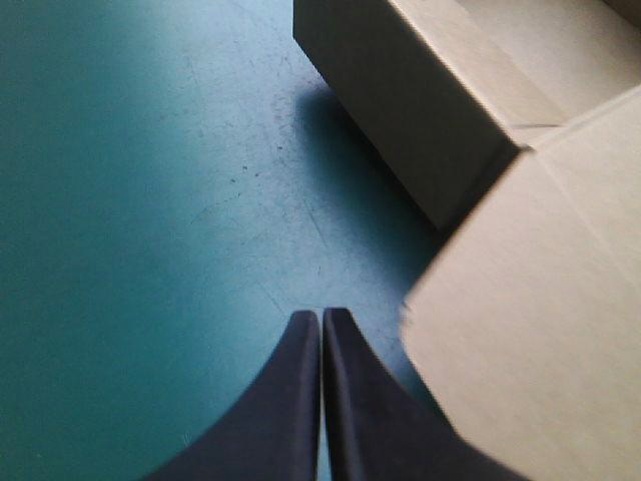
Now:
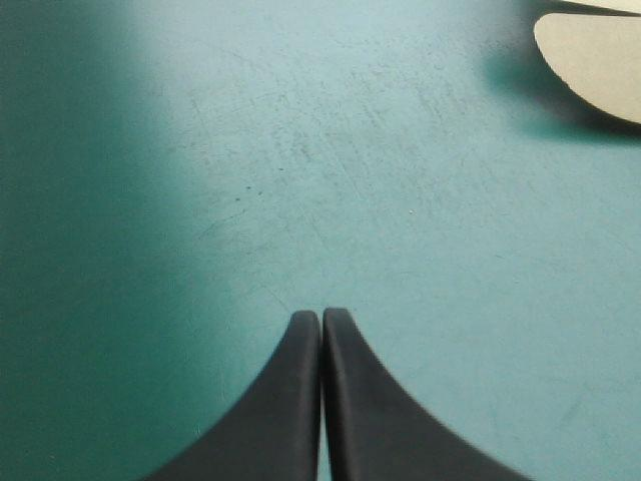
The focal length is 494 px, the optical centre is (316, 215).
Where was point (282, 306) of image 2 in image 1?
[276, 305]
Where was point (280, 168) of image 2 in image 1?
[280, 147]
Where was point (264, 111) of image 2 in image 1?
[265, 76]
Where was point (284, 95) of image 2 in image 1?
[287, 58]
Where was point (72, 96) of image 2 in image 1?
[54, 44]
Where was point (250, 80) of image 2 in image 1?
[250, 37]
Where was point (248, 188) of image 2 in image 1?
[245, 169]
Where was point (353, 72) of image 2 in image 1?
hidden
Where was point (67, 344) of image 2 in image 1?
[53, 335]
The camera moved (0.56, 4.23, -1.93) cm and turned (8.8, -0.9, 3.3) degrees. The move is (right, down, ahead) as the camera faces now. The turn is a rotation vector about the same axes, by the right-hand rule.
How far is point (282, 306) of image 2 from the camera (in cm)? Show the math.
Same point in image 1: (276, 305)
Lens distortion: small
Corrected for the turn = (276, 305) rotated by (-8.8, 0.9, -3.3) degrees = (290, 388)
Shift in y = 388 - 306 = 82 px
Pixels from centre = 388 - 215 = 173 px
Depth = (focal length * move down - pixels from centre * move ahead) / shift = (494 * 4.23 - 173 * (-1.93)) / 82 = (2089.62 - (-333.89)) / 82 = 2423.51 / 82 = 29.6 cm
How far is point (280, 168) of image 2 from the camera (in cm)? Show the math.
Same point in image 1: (280, 147)
Lens distortion: small
Corrected for the turn = (280, 147) rotated by (-8.8, 0.9, -3.3) degrees = (286, 225)
Shift in y = 225 - 168 = 57 px
Pixels from centre = 225 - 215 = 10 px
Depth = (focal length * move down - pixels from centre * move ahead) / shift = (494 * 4.23 - 10 * (-1.93)) / 57 = (2089.62 - (-19.3)) / 57 = 2108.92 / 57 = 37.0 cm
